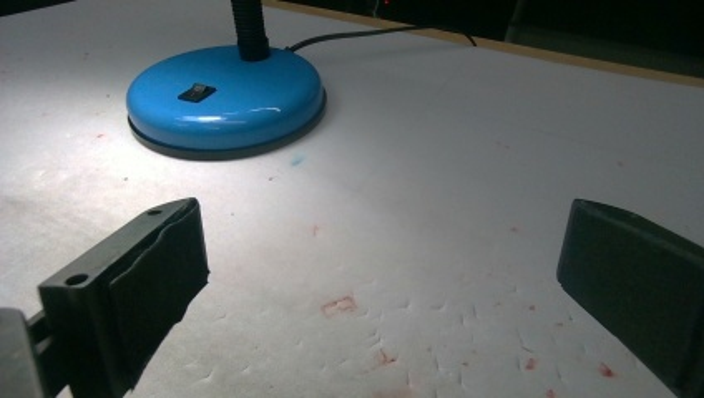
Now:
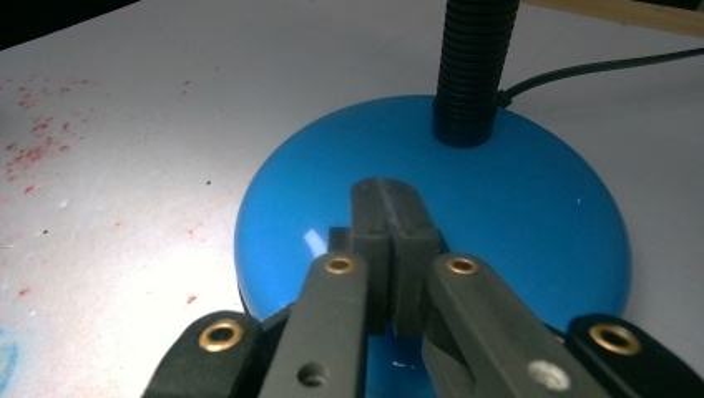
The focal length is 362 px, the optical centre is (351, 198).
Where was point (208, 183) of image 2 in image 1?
[107, 96]
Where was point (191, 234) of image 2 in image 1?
[97, 115]
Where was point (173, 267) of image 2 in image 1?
[87, 126]
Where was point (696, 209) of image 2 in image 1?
[371, 92]
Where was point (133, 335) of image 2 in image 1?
[64, 149]
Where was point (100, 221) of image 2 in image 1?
[30, 113]
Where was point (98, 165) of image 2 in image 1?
[21, 91]
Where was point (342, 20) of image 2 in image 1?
[206, 24]
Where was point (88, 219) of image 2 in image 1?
[20, 113]
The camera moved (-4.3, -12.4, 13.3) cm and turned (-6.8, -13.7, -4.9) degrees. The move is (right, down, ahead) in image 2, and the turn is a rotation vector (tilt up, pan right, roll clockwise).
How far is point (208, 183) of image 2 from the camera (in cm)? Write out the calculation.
Match in image 1: (107, 96)
Lens distortion: small
Corrected for the turn = (107, 96) rotated by (6.8, 13.7, 4.9) degrees = (220, 47)
Disparity in y = 47 - 183 = -136 px
Pixels from centre = 47 - 198 = -151 px
Depth = (focal length * move down - pixels from centre * move ahead) / disparity = (362 * (-12.4) - (-151) * 13.3) / (-136) = (-4488.8 - (-2008.3)) / (-136) = -2480.5 / (-136) = 18.2 cm
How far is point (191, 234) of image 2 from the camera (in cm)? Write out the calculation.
Match in image 1: (97, 115)
Lens distortion: small
Corrected for the turn = (97, 115) rotated by (6.8, 13.7, 4.9) degrees = (212, 65)
Disparity in y = 65 - 234 = -169 px
Pixels from centre = 65 - 198 = -133 px
Depth = (focal length * move down - pixels from centre * move ahead) / disparity = (362 * (-12.4) - (-133) * 13.3) / (-169) = (-4488.8 - (-1768.9)) / (-169) = -2719.9 / (-169) = 16.1 cm
